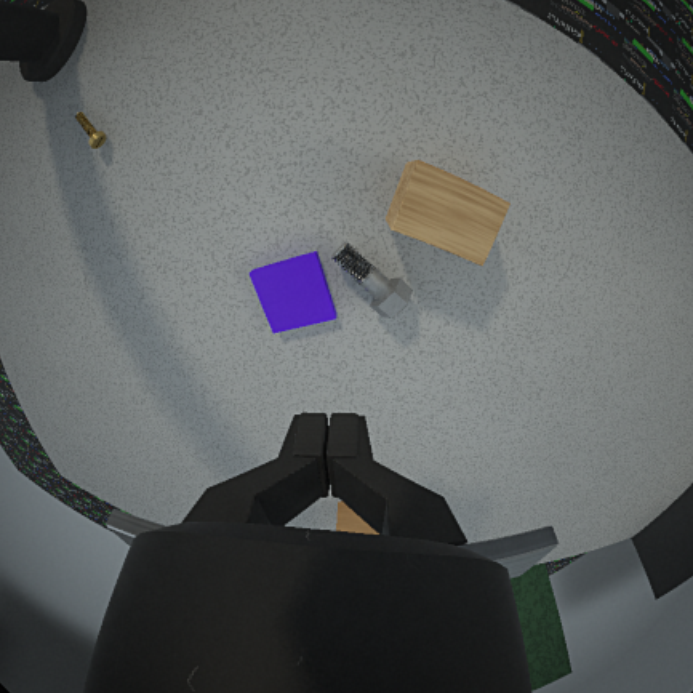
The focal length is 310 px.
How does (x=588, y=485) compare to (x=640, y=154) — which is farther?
(x=588, y=485)

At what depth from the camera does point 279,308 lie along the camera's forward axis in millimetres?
217

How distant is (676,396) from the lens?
0.886 ft

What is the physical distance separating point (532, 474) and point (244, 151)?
465 millimetres

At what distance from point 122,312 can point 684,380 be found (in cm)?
70.4

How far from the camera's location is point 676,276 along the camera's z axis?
0.18 meters

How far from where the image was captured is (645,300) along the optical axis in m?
0.20

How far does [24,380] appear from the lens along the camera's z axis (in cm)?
30.6

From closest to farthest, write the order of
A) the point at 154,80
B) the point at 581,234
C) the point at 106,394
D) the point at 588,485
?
the point at 154,80 → the point at 581,234 → the point at 106,394 → the point at 588,485

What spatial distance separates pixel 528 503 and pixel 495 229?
43.6 cm

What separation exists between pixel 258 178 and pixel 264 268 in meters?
0.06

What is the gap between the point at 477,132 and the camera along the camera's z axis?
0.501 feet

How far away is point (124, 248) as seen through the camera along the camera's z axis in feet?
0.66

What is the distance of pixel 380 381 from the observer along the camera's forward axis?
258mm

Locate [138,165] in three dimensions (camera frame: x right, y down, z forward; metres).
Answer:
(-0.157, -0.133, 0.167)

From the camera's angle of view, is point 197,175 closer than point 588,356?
Yes

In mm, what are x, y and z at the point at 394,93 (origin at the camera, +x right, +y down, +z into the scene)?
(29, -155, 144)
